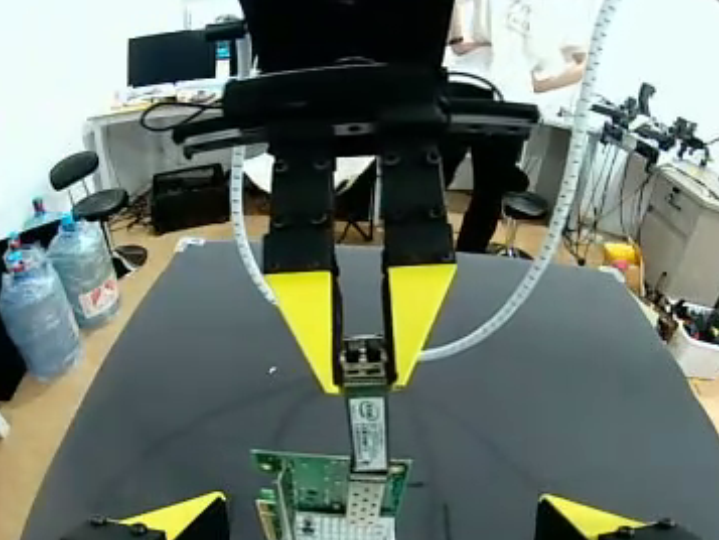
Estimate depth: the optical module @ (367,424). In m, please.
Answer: Roughly 0.139 metres.
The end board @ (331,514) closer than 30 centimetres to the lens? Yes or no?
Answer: yes
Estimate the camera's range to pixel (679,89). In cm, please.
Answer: 220.7 centimetres from the camera.
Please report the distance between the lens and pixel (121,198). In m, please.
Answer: I'd say 1.829 metres.
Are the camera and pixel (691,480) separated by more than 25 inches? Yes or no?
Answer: no
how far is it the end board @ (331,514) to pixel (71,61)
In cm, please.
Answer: Estimated: 272.6 centimetres.
